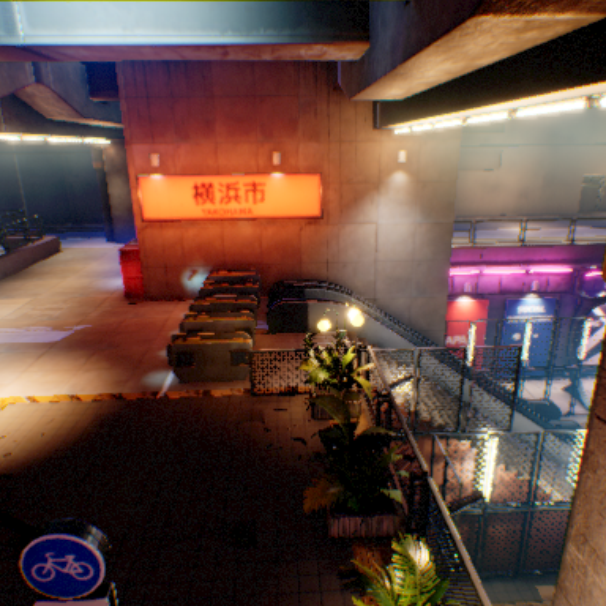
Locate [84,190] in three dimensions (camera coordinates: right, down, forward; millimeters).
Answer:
(-18292, -9341, 43036)

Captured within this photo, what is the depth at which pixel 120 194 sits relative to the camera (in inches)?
1259

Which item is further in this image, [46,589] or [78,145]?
[78,145]

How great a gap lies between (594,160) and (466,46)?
44.8 meters

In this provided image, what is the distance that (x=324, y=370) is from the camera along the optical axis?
1093 cm

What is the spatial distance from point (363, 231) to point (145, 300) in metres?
9.01

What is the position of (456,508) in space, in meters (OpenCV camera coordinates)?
(2.42, 3.25, 7.75)

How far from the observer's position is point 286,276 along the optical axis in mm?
20233

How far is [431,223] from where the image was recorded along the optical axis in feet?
65.2

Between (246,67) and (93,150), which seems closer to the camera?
(246,67)

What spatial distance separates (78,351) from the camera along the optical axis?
49.4 feet

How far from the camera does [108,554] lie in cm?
342

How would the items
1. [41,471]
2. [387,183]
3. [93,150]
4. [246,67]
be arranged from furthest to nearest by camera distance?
[93,150]
[387,183]
[246,67]
[41,471]

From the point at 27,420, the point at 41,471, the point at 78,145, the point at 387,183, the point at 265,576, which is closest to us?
the point at 265,576

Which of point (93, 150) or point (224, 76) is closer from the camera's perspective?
point (224, 76)

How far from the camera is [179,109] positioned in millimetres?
18352

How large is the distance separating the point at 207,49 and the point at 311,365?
7.28 m

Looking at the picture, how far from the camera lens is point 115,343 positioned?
1566cm

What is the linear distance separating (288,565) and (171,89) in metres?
16.4

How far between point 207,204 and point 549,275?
17.1 meters

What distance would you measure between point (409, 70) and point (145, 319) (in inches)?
493

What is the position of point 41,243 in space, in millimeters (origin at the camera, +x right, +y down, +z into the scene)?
(-14243, -3163, 27900)

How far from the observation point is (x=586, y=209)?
156 feet
